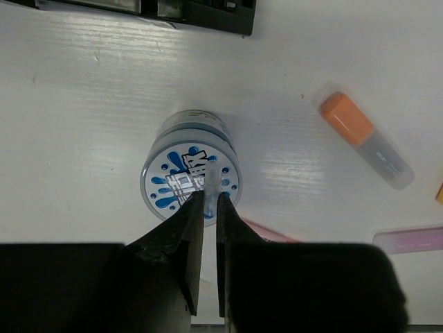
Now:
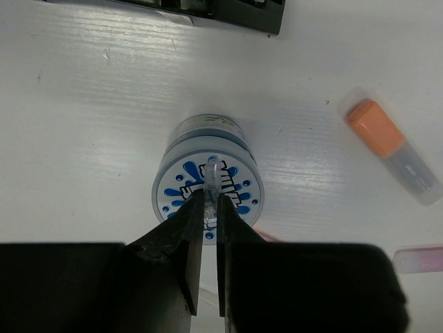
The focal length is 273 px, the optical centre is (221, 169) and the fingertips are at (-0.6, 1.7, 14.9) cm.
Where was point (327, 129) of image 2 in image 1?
[303, 121]
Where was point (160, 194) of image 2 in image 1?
[147, 182]
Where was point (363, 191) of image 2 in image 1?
[341, 178]
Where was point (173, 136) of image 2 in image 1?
[160, 130]
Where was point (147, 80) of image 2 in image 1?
[134, 79]
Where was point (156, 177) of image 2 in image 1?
[144, 167]
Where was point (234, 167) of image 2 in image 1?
[214, 156]
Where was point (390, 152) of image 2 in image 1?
[362, 141]
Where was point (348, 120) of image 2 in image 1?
[322, 112]
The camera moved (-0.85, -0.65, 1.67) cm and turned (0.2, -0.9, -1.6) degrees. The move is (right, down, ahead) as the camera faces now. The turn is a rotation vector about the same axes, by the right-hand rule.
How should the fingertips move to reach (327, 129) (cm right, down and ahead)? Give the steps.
Same point in image 1: (303, 121)
Lens distortion: small
Corrected for the turn = (303, 121) rotated by (-0.2, 0.9, 1.6) degrees = (309, 124)
Parallax in x = 309 - 327 = -18 px
Pixels from centre = 309 - 221 = 88 px
Depth = (focal length * move right - pixels from centre * move ahead) / parallax = (273 * (-0.85) - 88 * 1.67) / (-18) = (-232.05 - 146.96) / (-18) = -379.01 / (-18) = 21.1 cm
Right of the camera = (x - centre x) * depth / focal length = (327 - 221) * 21.1 / 273 = 8.2 cm
Down from the camera = (y - centre y) * depth / focal length = (129 - 169) * 21.1 / 273 = -3.1 cm
Offset = (right, down, depth) - fingertips = (8.2, -3.1, 21.1) - (-0.6, 1.7, 14.9) = (8.8, -4.8, 6.2) cm
Between the fingers? no
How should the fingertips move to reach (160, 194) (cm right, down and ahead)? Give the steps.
Same point in image 1: (147, 182)
Lens distortion: small
Corrected for the turn = (147, 182) rotated by (-0.2, 0.9, 1.6) degrees = (151, 181)
Parallax in y = 181 - 194 = -13 px
Pixels from centre = 181 - 169 = 12 px
Depth = (focal length * move down - pixels from centre * move ahead) / parallax = (273 * (-0.65) - 12 * 1.67) / (-13) = (-177.45 - 20.04) / (-13) = -197.49 / (-13) = 15.2 cm
Right of the camera = (x - centre x) * depth / focal length = (160 - 221) * 15.2 / 273 = -3.4 cm
Down from the camera = (y - centre y) * depth / focal length = (194 - 169) * 15.2 / 273 = 1.4 cm
Offset = (right, down, depth) - fingertips = (-3.4, 1.4, 15.2) - (-0.6, 1.7, 14.9) = (-2.8, -0.3, 0.3) cm
Between the fingers? maybe
